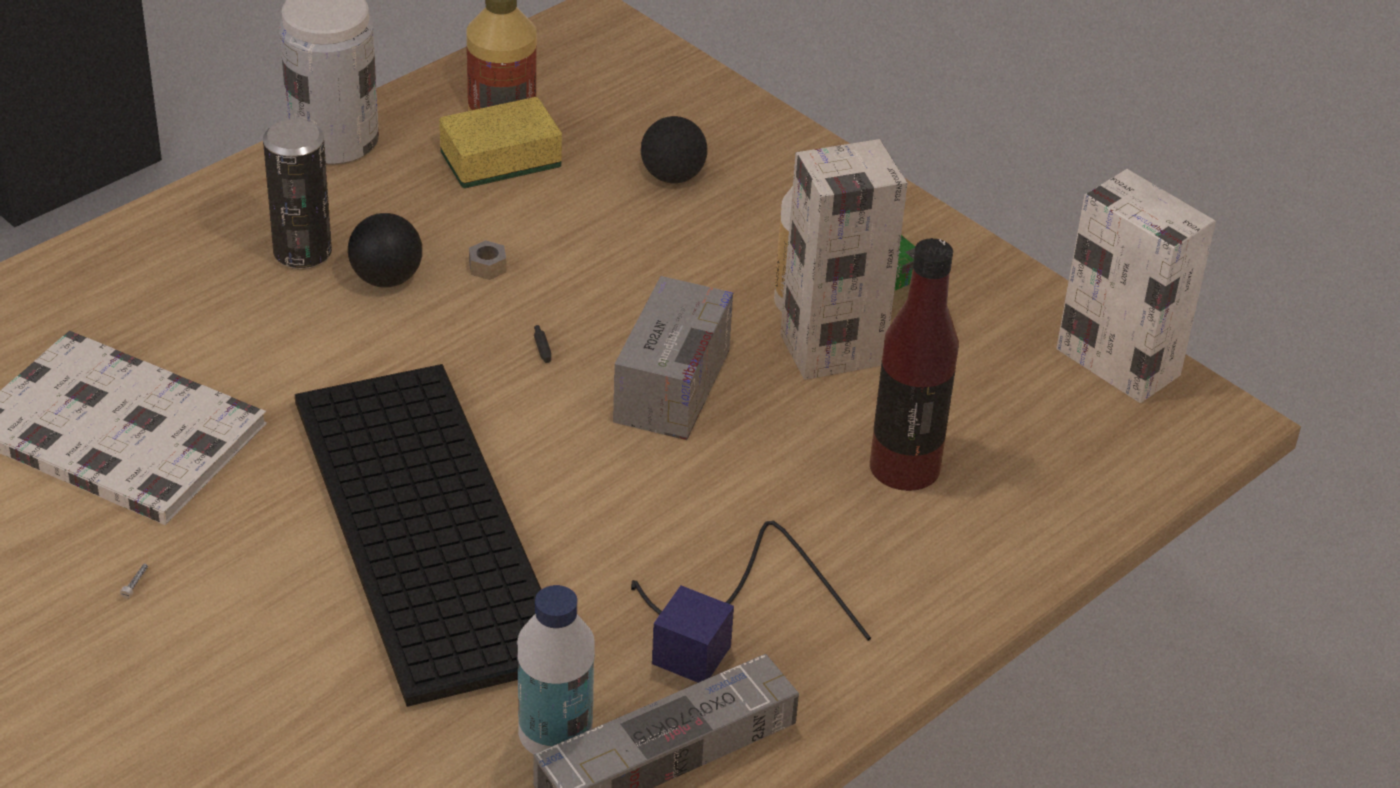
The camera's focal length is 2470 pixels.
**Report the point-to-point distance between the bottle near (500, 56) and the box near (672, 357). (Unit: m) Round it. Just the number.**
0.4

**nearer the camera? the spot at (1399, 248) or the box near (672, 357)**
box near (672, 357)

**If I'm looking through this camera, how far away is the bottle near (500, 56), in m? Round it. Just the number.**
2.3

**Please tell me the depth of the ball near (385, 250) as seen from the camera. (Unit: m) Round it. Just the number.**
2.2

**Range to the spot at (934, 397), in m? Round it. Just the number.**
2.0

